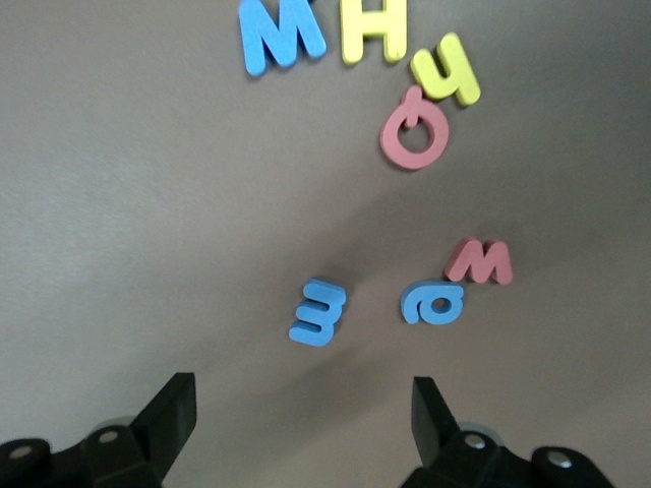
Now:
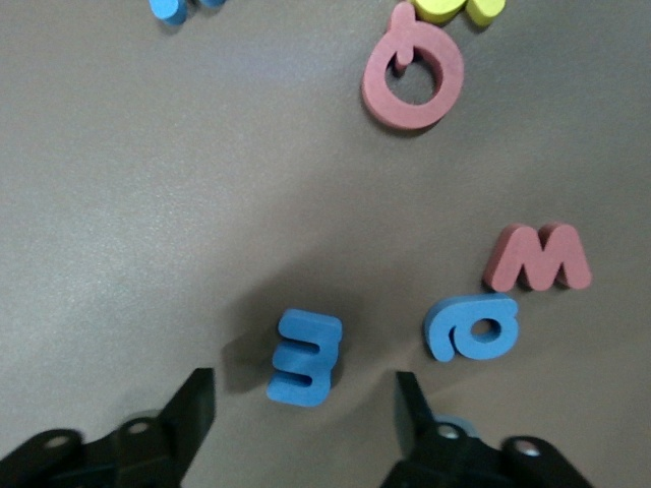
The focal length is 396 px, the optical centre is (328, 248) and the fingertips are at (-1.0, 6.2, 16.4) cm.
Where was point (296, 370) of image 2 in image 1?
[312, 320]
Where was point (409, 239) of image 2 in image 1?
[398, 239]
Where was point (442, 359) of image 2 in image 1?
[410, 322]
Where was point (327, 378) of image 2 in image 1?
[331, 328]
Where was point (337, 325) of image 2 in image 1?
[342, 293]
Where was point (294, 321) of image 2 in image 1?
[314, 288]
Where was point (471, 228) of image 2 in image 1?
[440, 236]
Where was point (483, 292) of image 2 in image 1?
[442, 280]
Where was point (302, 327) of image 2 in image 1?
[319, 292]
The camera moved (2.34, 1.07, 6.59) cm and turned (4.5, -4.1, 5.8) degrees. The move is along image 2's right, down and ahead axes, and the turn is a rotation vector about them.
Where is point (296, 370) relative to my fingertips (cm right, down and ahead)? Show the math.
In image 1: (312, 320)
Lens distortion: small
Without the rotation = (312, 320) rotated by (-4.5, 4.1, -5.8) degrees = (349, 352)
Parallax in x = 349 - 296 = 53 px
Pixels from centre = 349 - 328 = 21 px
Depth = (focal length * move right - pixels from centre * move ahead) / parallax = (396 * 2.34 - 21 * 6.59) / 53 = (926.64 - 138.39) / 53 = 788.25 / 53 = 14.9 cm
Right of the camera = (x - centre x) * depth / focal length = (296 - 328) * 14.9 / 396 = -1.2 cm
Down from the camera = (y - centre y) * depth / focal length = (370 - 248) * 14.9 / 396 = 4.6 cm
Offset = (right, down, depth) - fingertips = (-1.2, 4.6, 14.9) - (-1.0, 6.2, 16.4) = (-0.2, -1.6, -1.5) cm
Would closing now pinch that exact spot? maybe
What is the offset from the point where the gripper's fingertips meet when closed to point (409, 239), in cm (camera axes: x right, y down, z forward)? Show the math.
In image 1: (398, 239)
Lens distortion: small
Without the rotation = (398, 239) rotated by (-4.5, 4.1, -5.8) degrees = (428, 262)
Parallax in y = 262 - 239 = 23 px
Pixels from centre = 262 - 248 = 14 px
Depth = (focal length * move down - pixels from centre * move ahead) / parallax = (396 * 1.07 - 14 * 6.59) / 23 = (423.72 - 92.26) / 23 = 331.46 / 23 = 14.4 cm
Right of the camera = (x - centre x) * depth / focal length = (409 - 328) * 14.4 / 396 = 2.9 cm
Down from the camera = (y - centre y) * depth / focal length = (239 - 248) * 14.4 / 396 = -0.3 cm
Offset = (right, down, depth) - fingertips = (2.9, -0.3, 14.4) - (-1.0, 6.2, 16.4) = (3.9, -6.5, -2.0) cm
Would closing now pinch that exact spot? no
